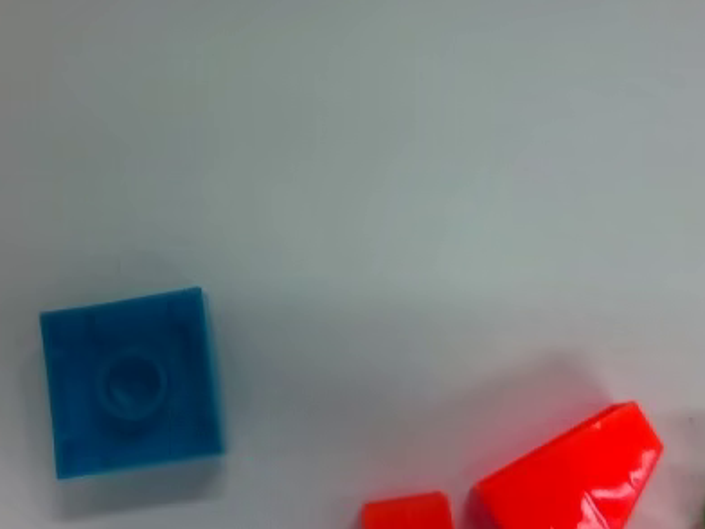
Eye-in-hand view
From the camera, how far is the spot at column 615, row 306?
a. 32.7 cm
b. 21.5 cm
b
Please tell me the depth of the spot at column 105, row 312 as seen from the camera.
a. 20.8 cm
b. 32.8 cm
a
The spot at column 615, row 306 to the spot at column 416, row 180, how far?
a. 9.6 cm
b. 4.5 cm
b
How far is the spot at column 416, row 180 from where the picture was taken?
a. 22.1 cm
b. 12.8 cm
a
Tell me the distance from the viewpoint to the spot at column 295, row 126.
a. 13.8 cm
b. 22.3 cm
b
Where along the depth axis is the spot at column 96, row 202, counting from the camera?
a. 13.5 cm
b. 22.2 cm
b
